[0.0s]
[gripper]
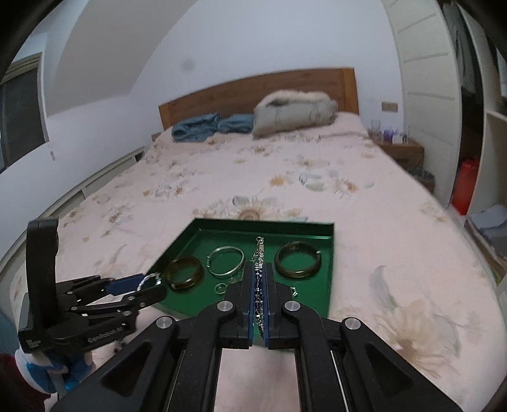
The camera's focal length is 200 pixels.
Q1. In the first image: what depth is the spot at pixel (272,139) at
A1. 108.5 centimetres.

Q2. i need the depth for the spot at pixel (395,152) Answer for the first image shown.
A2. Roughly 108.9 centimetres from the viewpoint.

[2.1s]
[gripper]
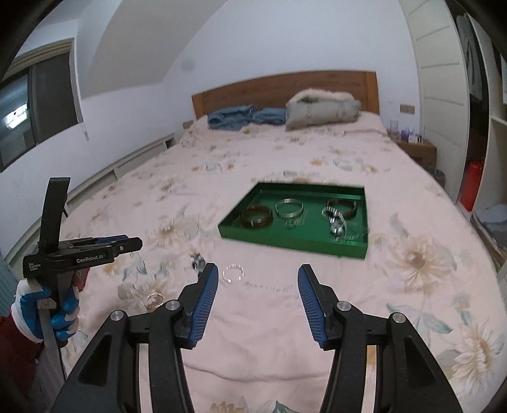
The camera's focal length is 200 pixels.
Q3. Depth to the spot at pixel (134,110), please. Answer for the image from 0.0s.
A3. Somewhere near 172.2 centimetres.

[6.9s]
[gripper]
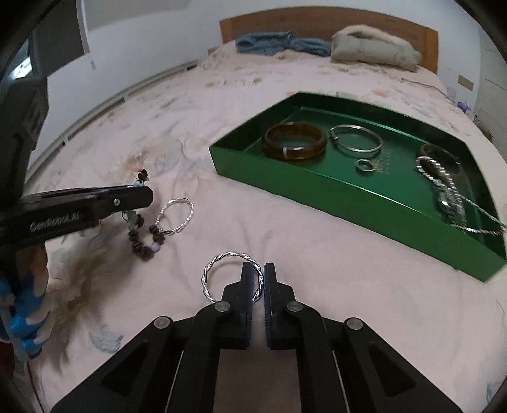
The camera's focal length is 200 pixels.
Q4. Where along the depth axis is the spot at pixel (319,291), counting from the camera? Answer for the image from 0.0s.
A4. Looks like 25.5 centimetres.

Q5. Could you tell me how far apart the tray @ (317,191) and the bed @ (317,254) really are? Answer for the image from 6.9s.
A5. Straight line: 4.7 centimetres.

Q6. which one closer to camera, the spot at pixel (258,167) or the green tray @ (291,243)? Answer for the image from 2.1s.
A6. The green tray @ (291,243).

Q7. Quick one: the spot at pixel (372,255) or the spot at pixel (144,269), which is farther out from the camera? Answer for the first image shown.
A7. It's the spot at pixel (144,269).

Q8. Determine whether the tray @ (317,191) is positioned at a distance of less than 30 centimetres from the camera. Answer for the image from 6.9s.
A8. yes

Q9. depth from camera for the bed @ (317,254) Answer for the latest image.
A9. The bed @ (317,254) sits about 12.6 centimetres away.

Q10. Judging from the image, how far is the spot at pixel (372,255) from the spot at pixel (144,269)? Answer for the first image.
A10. roughly 43.1 centimetres

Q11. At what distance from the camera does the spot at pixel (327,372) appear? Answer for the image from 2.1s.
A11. It's roughly 16.8 centimetres from the lens.

